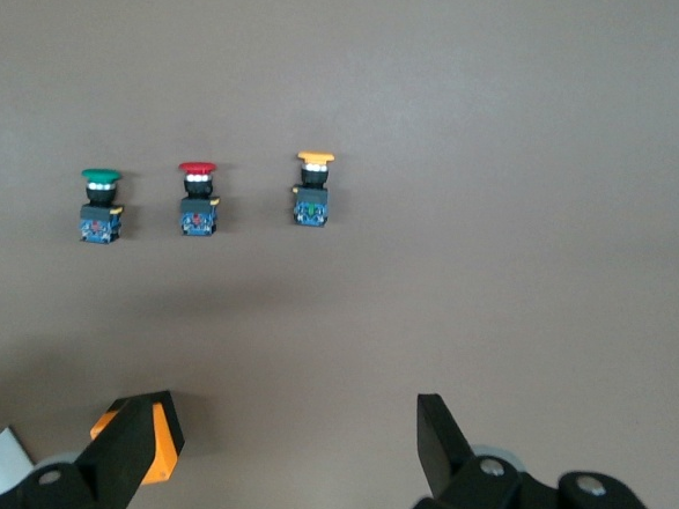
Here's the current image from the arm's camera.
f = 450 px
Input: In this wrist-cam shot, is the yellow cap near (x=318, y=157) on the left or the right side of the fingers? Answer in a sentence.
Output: For alignment with the yellow cap near (x=318, y=157), the direction of travel is right.
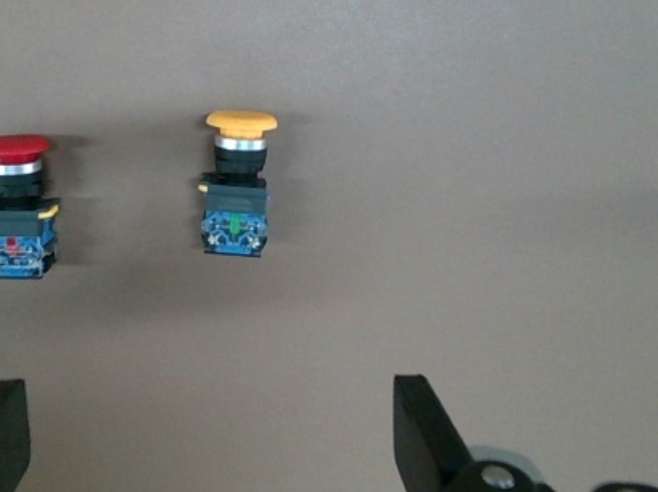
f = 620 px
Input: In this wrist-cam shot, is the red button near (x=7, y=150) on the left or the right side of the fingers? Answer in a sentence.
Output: For alignment with the red button near (x=7, y=150), the direction of travel is left.
